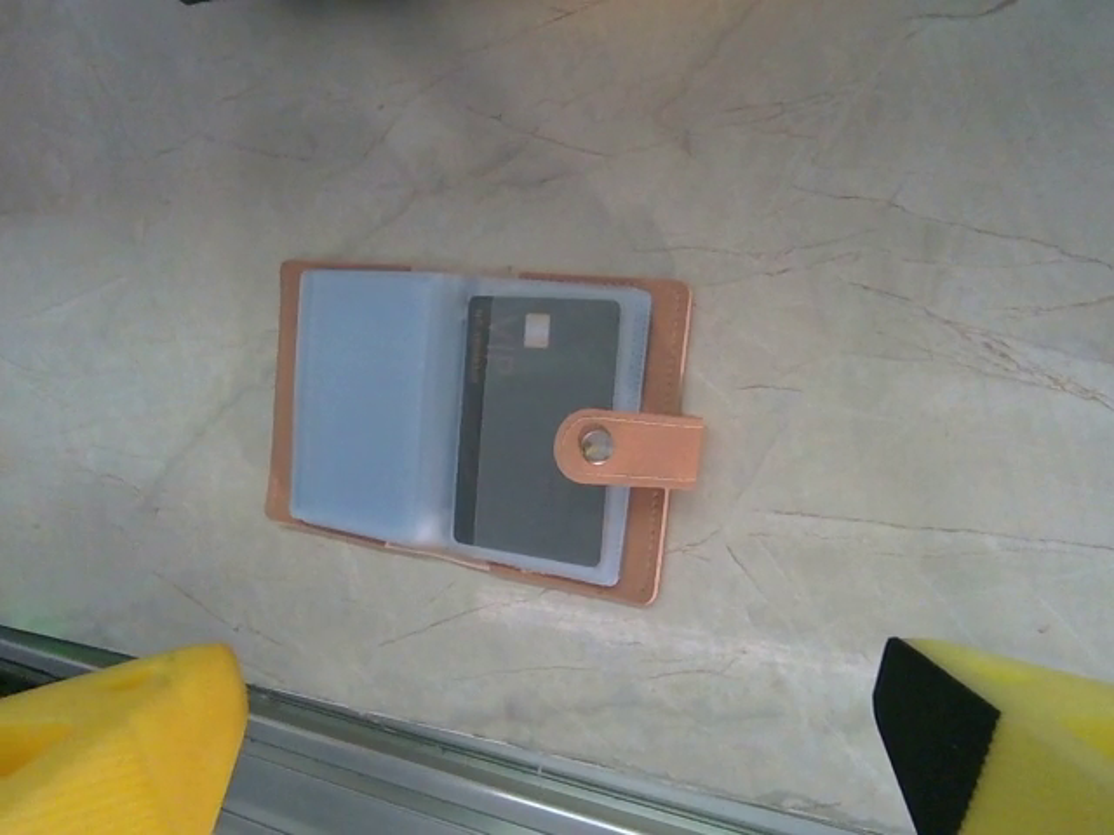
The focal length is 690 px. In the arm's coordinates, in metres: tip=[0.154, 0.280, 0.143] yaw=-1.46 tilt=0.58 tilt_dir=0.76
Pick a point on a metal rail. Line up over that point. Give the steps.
Metal rail: pixel (436, 766)
Where the gripper would land: (712, 527)
Gap right in the image ≈ -0.104 m
Gap up in the image ≈ -0.096 m
Image right, in the arm's axes = (cos(yaw), sin(yaw)) = (cos(-1.46), sin(-1.46)) = (0.111, -0.994)
Image up, in the arm's axes = (-sin(yaw), cos(yaw)) = (0.994, 0.111)
Move = gap right × image right + gap up × image up = -0.104 × (0.111, -0.994) + (-0.096) × (0.994, 0.111) = (-0.107, 0.093) m
Target = tip + move = (0.154, 0.280) + (-0.107, 0.093) = (0.047, 0.373) m
Distance to move = √((-0.107)² + 0.093²) = 0.142 m
Lined up before moving (within 0.02 m)? 0.142 ≥ 0.02, so no
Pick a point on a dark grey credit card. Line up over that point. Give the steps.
Dark grey credit card: pixel (536, 427)
Where the gripper would land: (712, 527)
Gap right in the image ≈ -0.055 m
Gap up in the image ≈ 0.032 m
Image right, in the arm's axes = (cos(yaw), sin(yaw)) = (cos(-1.46), sin(-1.46)) = (0.111, -0.994)
Image up, in the arm's axes = (-sin(yaw), cos(yaw)) = (0.994, 0.111)
Move = gap right × image right + gap up × image up = -0.055 × (0.111, -0.994) + 0.032 × (0.994, 0.111) = (0.026, 0.058) m
Target = tip + move = (0.154, 0.280) + (0.026, 0.058) = (0.180, 0.338) m
Distance to move = √(0.026² + 0.058²) = 0.064 m
Lined up before moving (within 0.02 m)? 0.064 ≥ 0.02, so no
